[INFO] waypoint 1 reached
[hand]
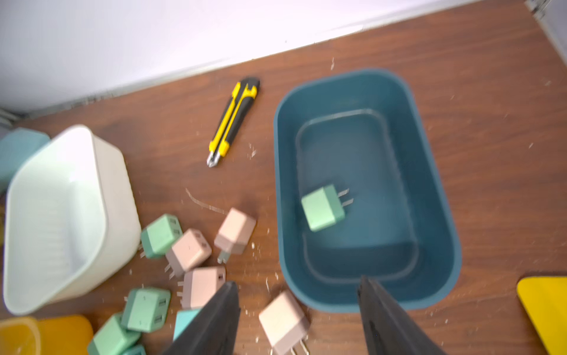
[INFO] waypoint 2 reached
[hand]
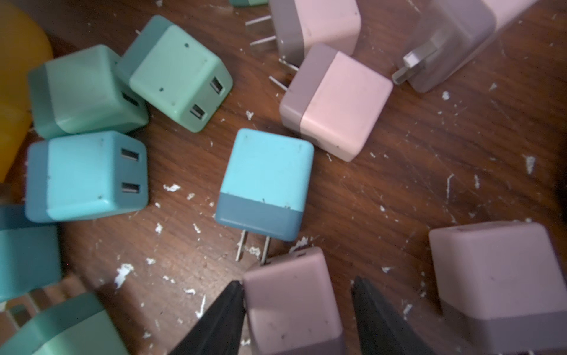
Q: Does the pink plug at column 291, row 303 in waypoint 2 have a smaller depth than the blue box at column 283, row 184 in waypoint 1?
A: Yes
